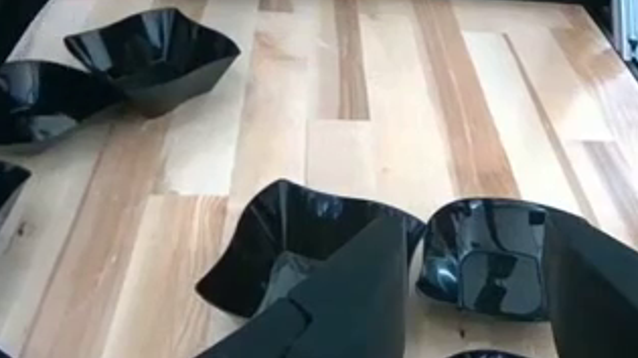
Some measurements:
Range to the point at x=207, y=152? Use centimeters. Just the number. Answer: 42.1
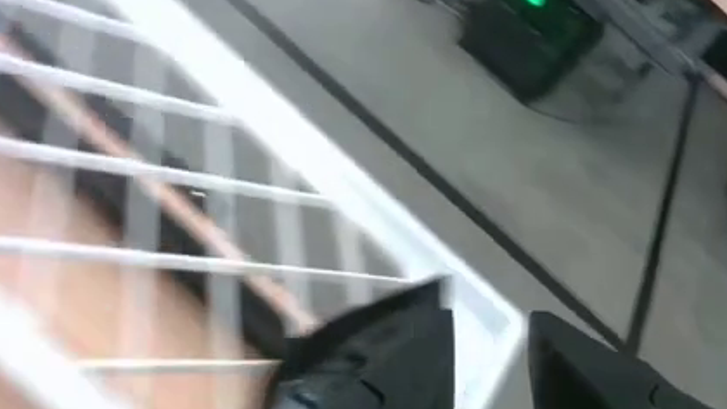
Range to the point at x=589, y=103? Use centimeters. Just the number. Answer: 247.0
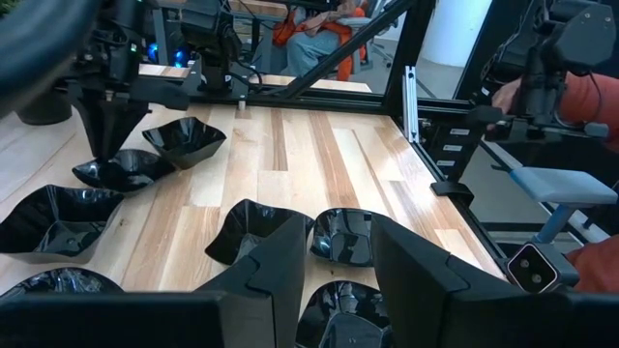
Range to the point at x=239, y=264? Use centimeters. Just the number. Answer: 7.0
